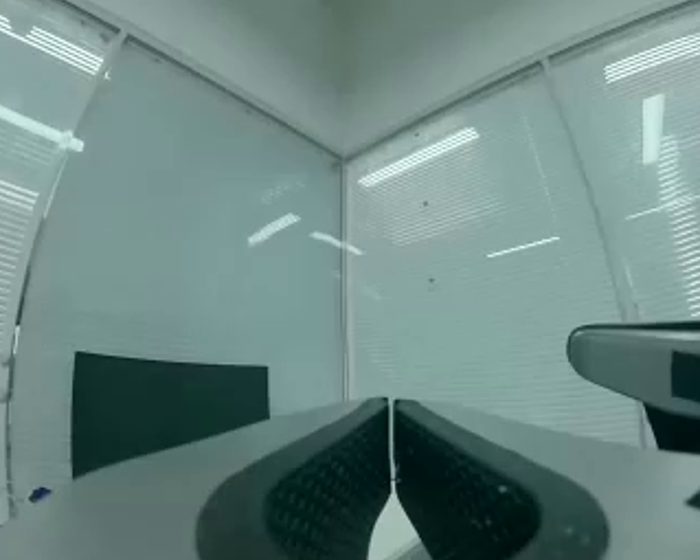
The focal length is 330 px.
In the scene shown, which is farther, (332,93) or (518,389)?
(332,93)

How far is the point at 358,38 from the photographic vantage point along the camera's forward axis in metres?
2.08

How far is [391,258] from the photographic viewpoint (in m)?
1.52

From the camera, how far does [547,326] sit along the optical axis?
1.01 meters

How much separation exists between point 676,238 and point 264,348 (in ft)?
4.95

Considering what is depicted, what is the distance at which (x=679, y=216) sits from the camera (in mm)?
736

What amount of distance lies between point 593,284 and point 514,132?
2.299ft

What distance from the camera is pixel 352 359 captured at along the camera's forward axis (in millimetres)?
1589

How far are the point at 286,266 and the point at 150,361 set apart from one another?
2.410ft

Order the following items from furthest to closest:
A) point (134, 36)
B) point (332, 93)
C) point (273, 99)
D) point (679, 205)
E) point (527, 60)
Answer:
point (332, 93) → point (273, 99) → point (527, 60) → point (134, 36) → point (679, 205)

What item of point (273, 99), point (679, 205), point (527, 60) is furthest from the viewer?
point (273, 99)

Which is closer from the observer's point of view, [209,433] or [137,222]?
[209,433]

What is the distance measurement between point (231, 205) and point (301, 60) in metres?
1.12

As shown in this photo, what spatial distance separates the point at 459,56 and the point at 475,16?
29.2cm

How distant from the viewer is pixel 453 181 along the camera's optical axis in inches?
53.33

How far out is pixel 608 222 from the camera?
90.0cm

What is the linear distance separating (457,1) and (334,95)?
3.178ft

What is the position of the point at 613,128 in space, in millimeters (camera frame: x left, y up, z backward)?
(-954, 539, -904)

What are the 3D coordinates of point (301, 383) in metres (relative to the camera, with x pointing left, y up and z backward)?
(0.207, -0.437, -1.398)

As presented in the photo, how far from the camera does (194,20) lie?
1.22 meters

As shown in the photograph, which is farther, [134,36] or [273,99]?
[273,99]

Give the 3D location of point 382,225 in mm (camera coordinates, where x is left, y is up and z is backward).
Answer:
(-159, 267, -1594)

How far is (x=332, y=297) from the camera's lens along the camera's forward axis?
5.321 feet
